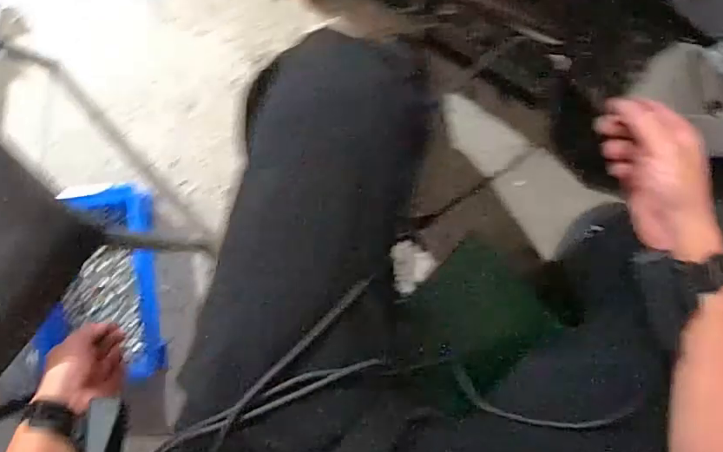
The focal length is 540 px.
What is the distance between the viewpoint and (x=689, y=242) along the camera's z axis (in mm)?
335

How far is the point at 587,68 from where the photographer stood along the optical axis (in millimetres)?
706

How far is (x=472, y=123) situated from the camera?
2.776ft

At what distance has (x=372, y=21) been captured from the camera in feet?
2.673

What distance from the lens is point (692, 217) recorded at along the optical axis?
0.336m

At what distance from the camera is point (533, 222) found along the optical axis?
84.7 cm

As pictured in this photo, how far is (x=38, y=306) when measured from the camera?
41.8 cm

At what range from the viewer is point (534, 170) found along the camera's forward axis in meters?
0.876

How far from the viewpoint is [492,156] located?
0.858m
